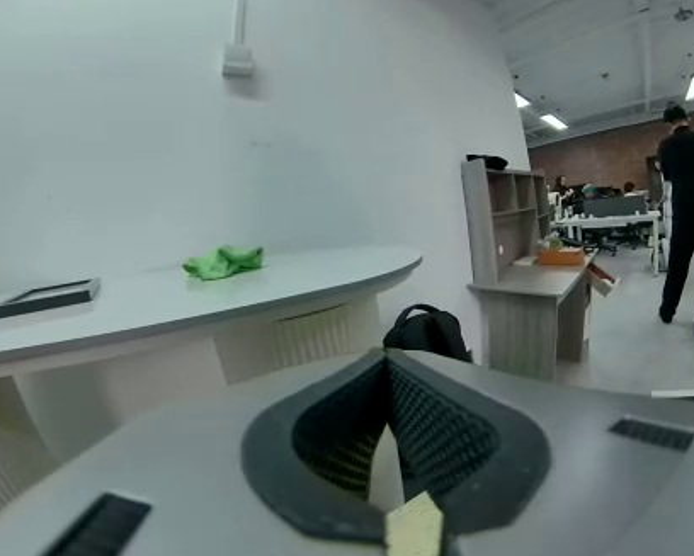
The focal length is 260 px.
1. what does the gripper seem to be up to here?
maybe tidying up a table
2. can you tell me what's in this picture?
a gripper faces a white table with a crumpled green cloth and a dark-framed flat object on it, with a black bag, a wooden desk and a person standing in an office off to the right.
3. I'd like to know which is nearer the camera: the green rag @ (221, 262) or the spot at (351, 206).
the green rag @ (221, 262)
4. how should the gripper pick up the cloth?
pinch a raised fold of it from above and lift it gently off the table.
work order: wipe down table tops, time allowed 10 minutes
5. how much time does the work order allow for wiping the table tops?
it allows 10 minutes.
